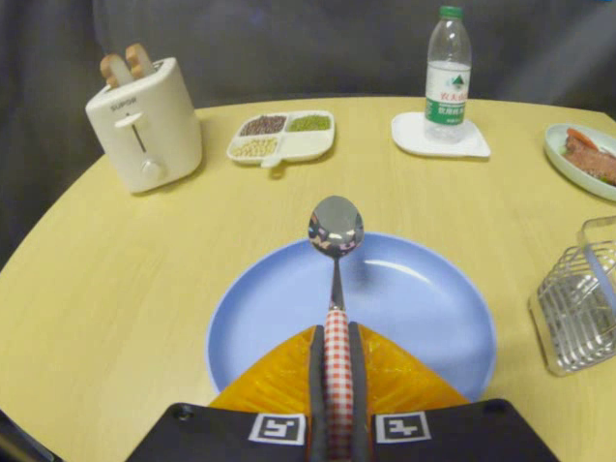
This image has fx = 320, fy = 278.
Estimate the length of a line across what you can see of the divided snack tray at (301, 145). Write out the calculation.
Physical size ≈ 16.2 cm
Edge pixels: (229, 143), (334, 135)
Size in the image = sqrt((334 - 229)^2 + (143 - 135)^2) = 105 px
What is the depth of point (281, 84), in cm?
68.4
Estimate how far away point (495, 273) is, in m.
0.269
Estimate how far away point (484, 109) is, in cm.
54.3
